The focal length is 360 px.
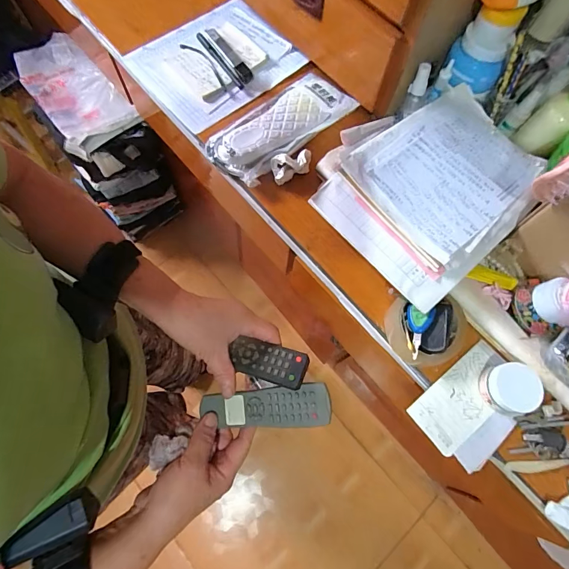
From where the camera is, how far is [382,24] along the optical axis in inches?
19.62

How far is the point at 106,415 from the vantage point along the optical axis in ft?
1.204

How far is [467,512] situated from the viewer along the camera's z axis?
1127mm

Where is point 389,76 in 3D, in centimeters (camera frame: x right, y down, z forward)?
(15.7, -31.2, 54.1)

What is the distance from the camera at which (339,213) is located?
486mm

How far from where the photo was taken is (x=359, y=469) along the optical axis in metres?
1.126

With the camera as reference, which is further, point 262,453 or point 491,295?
point 262,453

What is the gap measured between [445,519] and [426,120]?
1162mm

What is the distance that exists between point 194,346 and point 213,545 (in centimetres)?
102.0

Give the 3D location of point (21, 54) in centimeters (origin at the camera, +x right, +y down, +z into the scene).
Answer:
(-81.7, -71.6, 112.4)

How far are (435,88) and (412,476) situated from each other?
3.574 ft

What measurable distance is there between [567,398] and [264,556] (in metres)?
1.001

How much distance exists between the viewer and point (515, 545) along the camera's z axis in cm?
105.4

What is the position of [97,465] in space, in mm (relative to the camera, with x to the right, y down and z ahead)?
(-191, 185, 369)

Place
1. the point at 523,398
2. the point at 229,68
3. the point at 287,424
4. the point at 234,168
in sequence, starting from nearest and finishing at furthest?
1. the point at 287,424
2. the point at 523,398
3. the point at 234,168
4. the point at 229,68

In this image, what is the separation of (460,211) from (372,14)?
0.305m

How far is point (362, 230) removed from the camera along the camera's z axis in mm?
477

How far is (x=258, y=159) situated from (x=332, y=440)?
3.133 ft

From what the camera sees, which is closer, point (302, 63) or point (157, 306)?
point (157, 306)

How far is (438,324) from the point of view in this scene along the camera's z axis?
45.3 cm

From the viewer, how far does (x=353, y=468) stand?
1.127m

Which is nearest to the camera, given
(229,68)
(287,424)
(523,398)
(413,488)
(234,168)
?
(287,424)

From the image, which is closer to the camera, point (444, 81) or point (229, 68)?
point (444, 81)
